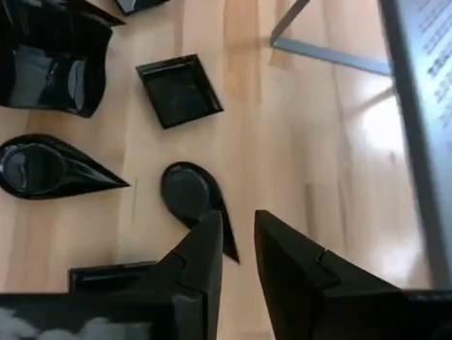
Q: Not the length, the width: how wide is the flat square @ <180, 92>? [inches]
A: roughly 2.3 inches
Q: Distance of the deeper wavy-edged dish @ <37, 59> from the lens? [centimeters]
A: Maybe 24.9 centimeters.
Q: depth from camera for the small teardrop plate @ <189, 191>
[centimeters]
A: Its depth is about 26.7 centimeters.
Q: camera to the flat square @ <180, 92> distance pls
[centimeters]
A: Roughly 28.7 centimeters from the viewpoint.
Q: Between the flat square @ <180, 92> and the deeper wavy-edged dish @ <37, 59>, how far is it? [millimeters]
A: It comes to 117 millimeters.
